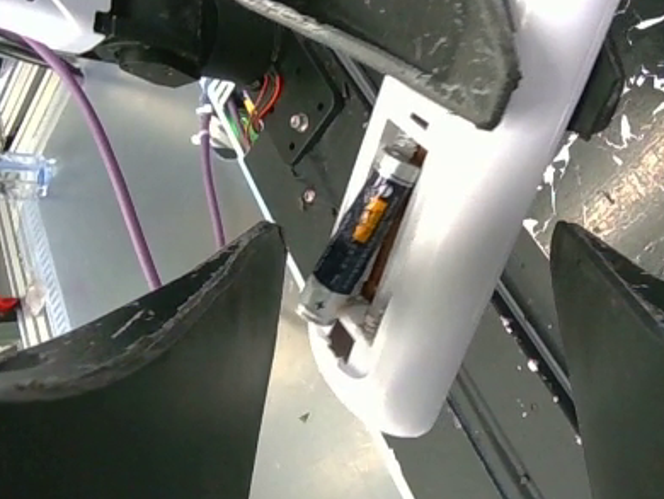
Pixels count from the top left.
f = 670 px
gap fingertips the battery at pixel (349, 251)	16 mm
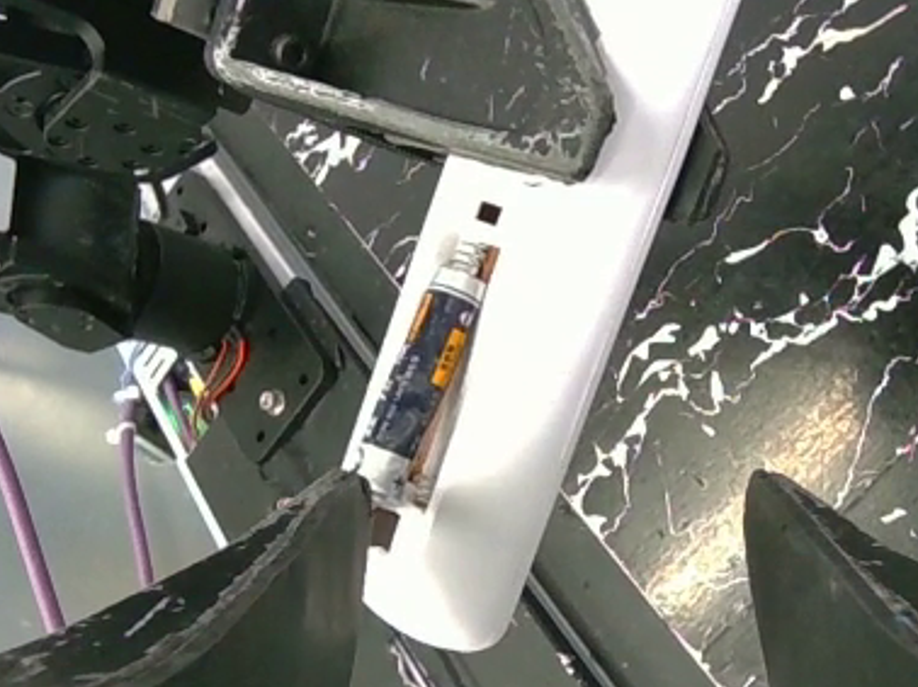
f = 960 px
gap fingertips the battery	33 mm
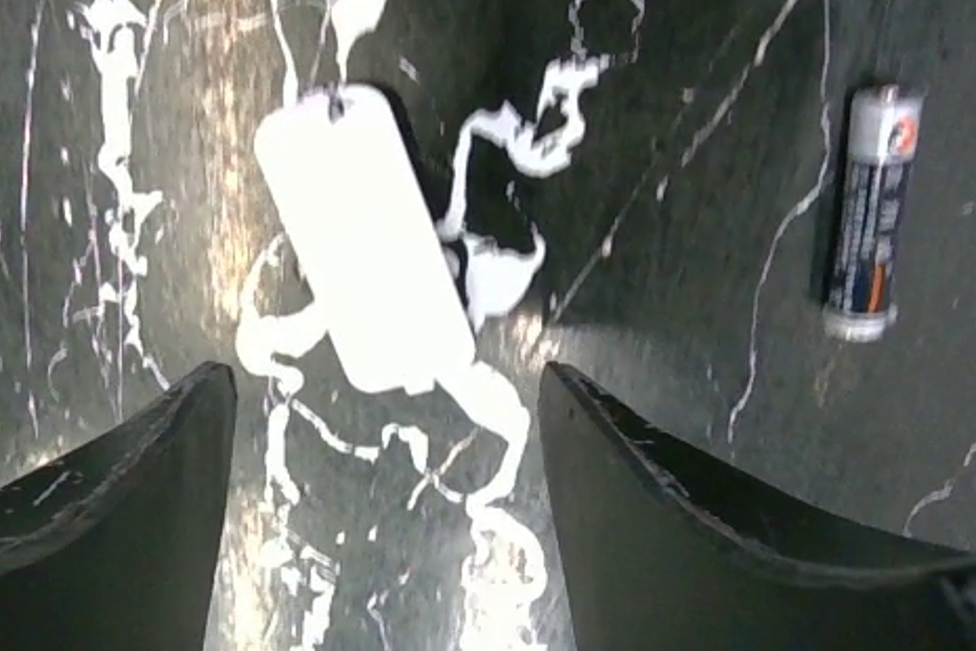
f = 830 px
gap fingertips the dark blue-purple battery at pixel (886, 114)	94 mm
